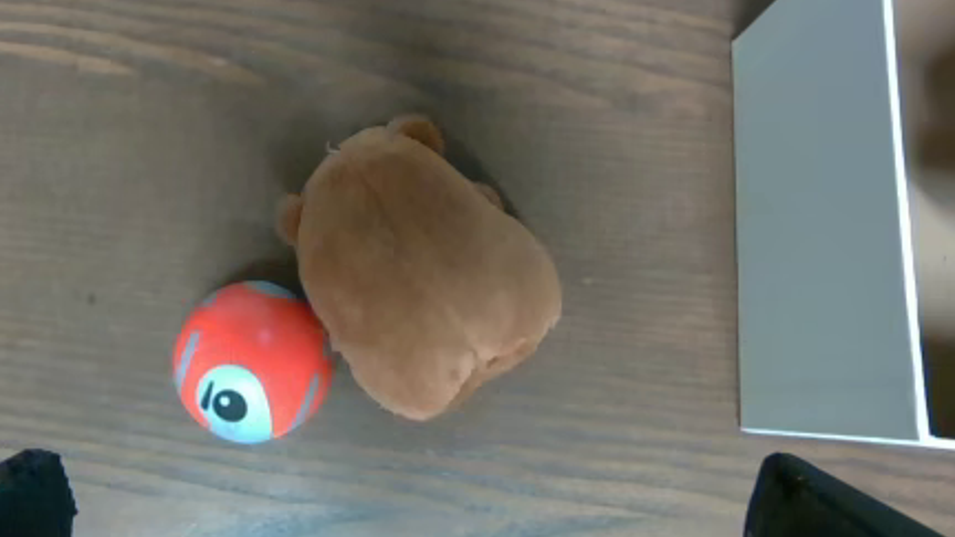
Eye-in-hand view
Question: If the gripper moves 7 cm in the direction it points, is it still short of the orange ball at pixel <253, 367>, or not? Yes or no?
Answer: Yes.

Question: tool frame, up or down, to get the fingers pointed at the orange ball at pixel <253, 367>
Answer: The gripper should go down.

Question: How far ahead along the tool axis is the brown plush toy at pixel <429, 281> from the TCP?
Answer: 5 in.

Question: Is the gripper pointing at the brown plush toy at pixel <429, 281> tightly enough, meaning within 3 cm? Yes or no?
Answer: No.

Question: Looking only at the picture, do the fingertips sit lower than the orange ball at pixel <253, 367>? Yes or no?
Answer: Yes.

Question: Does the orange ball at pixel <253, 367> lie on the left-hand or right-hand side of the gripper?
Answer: Should be left.

